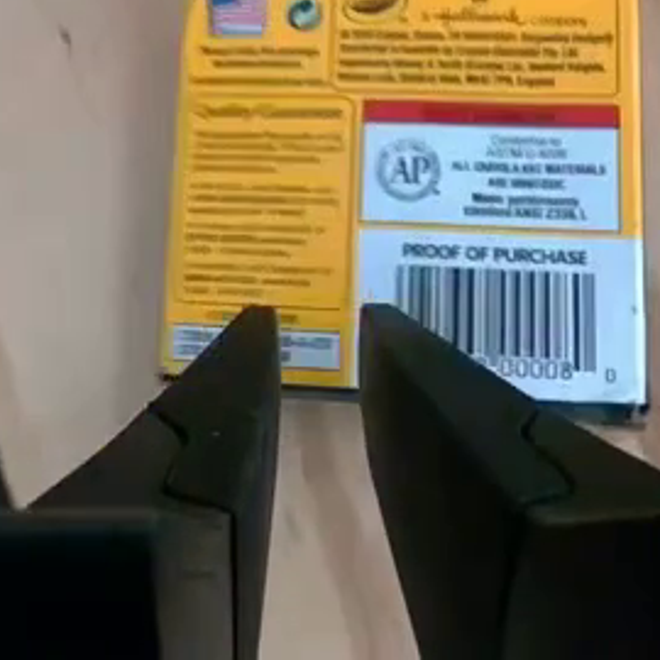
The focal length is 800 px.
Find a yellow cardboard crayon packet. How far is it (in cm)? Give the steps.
Position in the image: (411, 143)
Opposite edges: (179, 96), (639, 96)
Apparent size = 639 - 179 = 460 px
Real size: about 7.3 cm
Depth = focal length * real size / apparent size = 800 * 7.3 / 460 = 12.7 cm
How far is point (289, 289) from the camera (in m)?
0.126
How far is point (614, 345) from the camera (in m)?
0.119
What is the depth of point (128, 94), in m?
0.141
